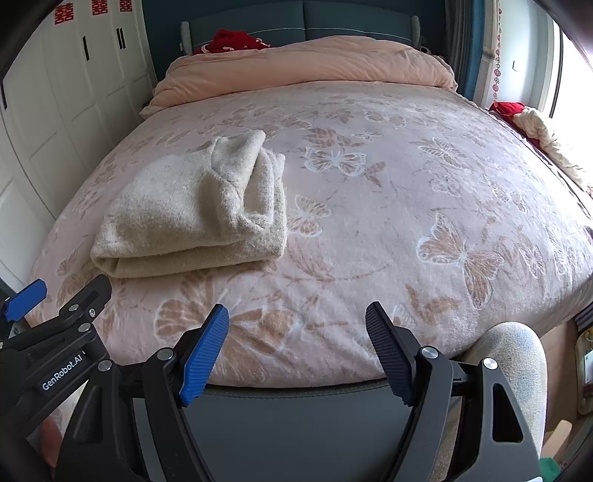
The spot at pixel (116,346) sits 190 mm from the camera.
The spot at pixel (121,137) is at a depth of 1136 mm.
Measured from the camera, the spot at pixel (158,131) is 591 mm away.
